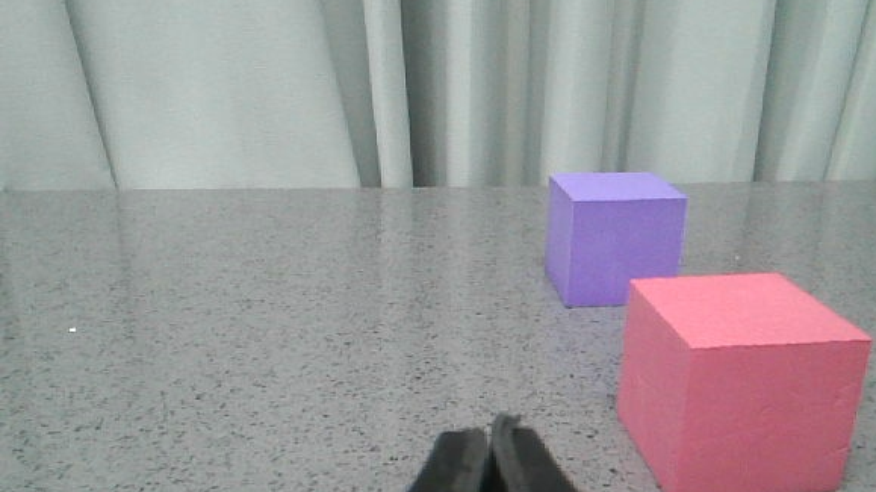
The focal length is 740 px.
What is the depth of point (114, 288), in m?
0.417
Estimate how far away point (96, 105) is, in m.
0.593
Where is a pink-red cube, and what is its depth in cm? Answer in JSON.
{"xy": [743, 383], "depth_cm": 23.2}
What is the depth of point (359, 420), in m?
0.294
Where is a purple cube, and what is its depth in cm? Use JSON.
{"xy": [611, 236], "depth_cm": 38.7}
